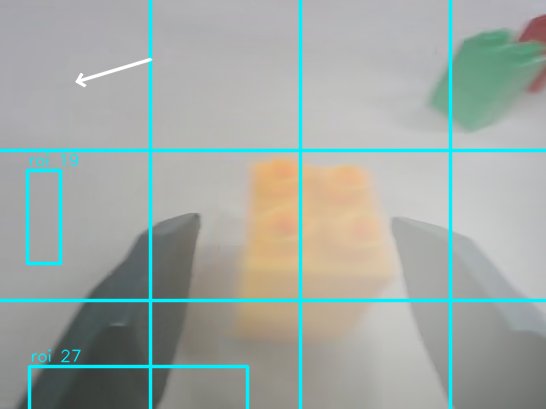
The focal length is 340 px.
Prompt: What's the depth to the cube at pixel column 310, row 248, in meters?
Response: 0.078

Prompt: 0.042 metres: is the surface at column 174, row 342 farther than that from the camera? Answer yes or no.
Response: yes

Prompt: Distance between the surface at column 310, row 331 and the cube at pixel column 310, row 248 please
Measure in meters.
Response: 0.026

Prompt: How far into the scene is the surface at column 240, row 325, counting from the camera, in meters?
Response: 0.087

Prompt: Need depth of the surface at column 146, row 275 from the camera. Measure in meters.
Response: 0.064

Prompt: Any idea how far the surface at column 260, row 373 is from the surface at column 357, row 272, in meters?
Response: 0.038

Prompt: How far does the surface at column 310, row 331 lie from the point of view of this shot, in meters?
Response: 0.088

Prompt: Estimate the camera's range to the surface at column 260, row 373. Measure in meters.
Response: 0.087

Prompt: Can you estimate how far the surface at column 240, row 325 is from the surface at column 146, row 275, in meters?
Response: 0.033

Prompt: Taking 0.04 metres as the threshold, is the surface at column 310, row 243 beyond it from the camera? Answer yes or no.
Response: yes

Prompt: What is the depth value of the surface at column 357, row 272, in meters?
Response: 0.074

